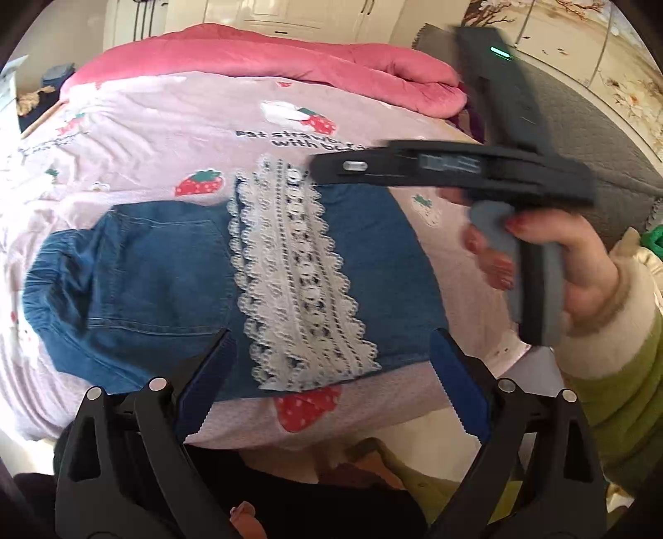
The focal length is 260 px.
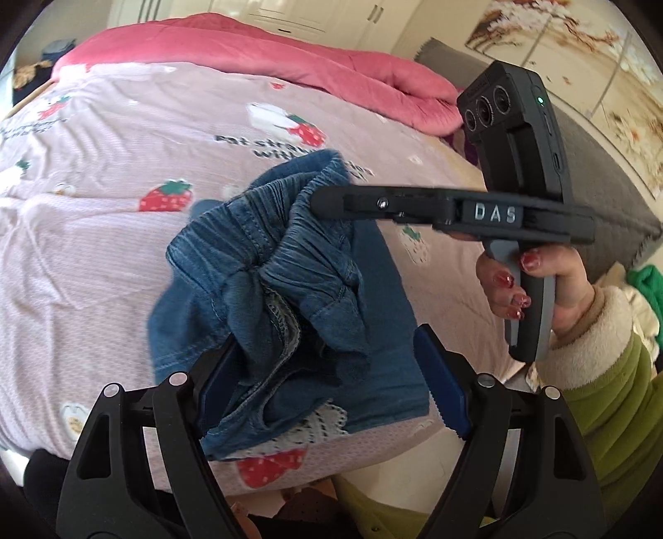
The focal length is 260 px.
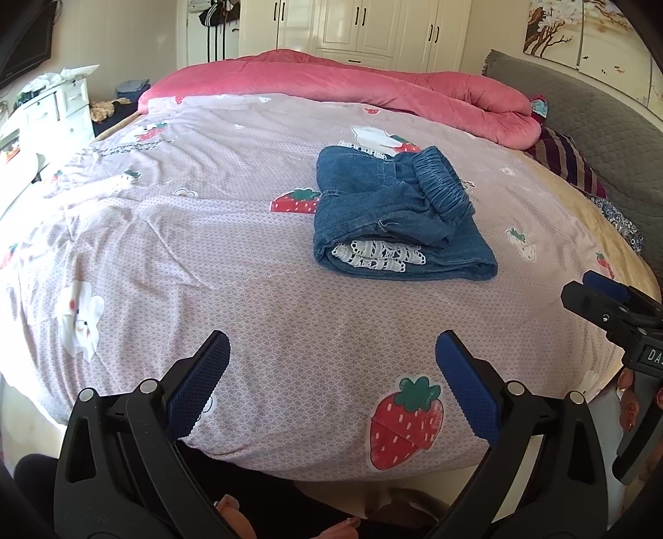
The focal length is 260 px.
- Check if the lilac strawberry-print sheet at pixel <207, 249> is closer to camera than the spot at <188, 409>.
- nope
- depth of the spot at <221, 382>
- 14.7 centimeters
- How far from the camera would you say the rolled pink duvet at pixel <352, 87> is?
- 61.0 centimeters
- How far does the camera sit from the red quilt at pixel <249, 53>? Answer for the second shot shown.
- 47.7 centimeters
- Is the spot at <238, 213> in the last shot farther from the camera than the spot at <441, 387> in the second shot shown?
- yep
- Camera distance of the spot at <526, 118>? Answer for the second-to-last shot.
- 8.8 centimeters
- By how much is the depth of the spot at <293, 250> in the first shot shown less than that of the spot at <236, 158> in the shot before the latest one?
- 9.2 centimeters
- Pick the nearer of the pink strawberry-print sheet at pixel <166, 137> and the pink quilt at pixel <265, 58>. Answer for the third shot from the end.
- the pink strawberry-print sheet
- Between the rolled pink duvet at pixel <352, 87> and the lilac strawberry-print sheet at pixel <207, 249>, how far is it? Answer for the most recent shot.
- 65.7 centimeters
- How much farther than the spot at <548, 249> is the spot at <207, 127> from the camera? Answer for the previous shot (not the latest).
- 20.6 centimeters
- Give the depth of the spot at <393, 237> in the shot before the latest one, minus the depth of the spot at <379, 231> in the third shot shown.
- 11.6 centimeters
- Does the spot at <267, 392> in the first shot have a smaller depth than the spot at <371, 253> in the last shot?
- yep
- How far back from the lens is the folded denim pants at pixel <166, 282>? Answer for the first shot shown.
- 15.9 centimeters
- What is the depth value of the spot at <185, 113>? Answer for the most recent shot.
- 52.5 centimeters
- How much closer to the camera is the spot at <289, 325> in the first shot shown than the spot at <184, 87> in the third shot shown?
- 42.1 centimeters
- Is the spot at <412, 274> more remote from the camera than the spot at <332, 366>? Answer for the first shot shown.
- yep
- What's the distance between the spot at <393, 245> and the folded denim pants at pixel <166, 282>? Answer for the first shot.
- 20.2 centimeters
